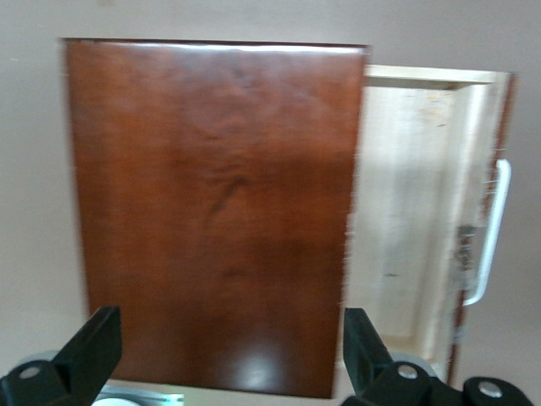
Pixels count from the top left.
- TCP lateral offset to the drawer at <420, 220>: 8in right
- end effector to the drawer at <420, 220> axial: 10in
